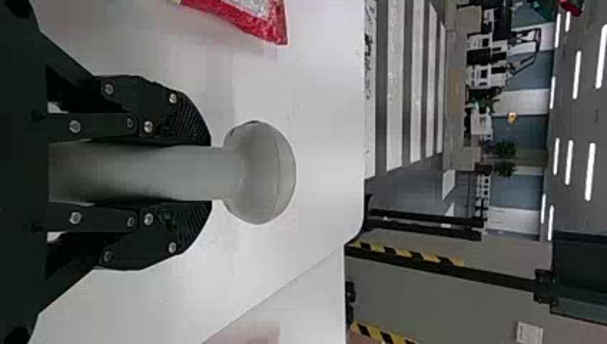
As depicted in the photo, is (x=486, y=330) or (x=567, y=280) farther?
(x=486, y=330)

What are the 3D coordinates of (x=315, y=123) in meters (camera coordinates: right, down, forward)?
(0.010, -0.064, 0.425)

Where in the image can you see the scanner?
(261,172)

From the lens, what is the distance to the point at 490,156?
44.372ft

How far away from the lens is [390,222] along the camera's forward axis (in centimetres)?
223.7

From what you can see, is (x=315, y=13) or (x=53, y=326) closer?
(x=53, y=326)

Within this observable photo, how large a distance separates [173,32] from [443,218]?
2506 mm

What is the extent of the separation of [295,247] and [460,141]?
7014mm

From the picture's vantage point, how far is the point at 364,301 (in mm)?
2366

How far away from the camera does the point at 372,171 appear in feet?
9.147

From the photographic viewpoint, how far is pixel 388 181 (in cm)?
319.1

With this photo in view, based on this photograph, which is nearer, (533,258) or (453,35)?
(533,258)

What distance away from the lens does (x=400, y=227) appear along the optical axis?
2.186 metres

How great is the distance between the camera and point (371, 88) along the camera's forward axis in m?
2.665

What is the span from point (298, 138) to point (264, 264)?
0.157 meters

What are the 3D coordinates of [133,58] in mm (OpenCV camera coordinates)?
(-123, -79, 217)

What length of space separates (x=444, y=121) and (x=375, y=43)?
390.4 centimetres

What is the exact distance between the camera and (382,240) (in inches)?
95.00
